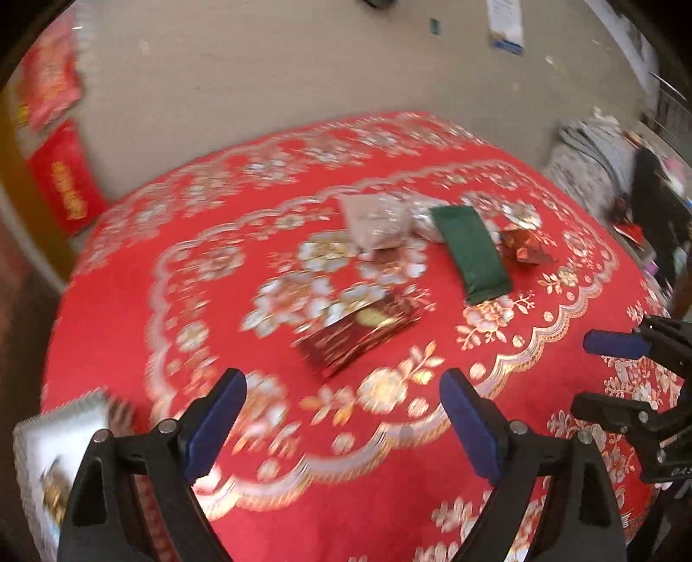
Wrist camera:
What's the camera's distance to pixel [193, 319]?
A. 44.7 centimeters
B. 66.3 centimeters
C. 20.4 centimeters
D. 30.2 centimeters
C
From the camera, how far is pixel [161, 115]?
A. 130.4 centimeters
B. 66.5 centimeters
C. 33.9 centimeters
C
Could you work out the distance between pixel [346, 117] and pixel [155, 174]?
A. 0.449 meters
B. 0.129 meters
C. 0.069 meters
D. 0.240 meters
A
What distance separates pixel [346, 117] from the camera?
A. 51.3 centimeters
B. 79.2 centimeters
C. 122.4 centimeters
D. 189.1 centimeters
A
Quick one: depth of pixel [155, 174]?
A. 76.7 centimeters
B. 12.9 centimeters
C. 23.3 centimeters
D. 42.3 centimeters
D
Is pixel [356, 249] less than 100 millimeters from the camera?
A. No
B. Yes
A
